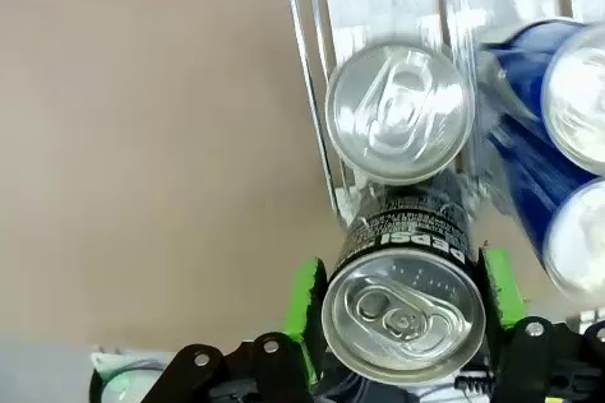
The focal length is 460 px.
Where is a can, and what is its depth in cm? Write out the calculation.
Position in the image: (402, 306)
Edges: (324, 297), (475, 268)
Span in pixels = sqrt((475 - 324)**2 + (297 - 268)**2) = 154 px
True span ~ 4.6 cm
Depth = focal length * true span / span in pixels = 460 * 4.6 / 154 = 13.7 cm
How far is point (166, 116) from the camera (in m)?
0.296
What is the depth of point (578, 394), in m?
0.092
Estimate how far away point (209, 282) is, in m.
0.331
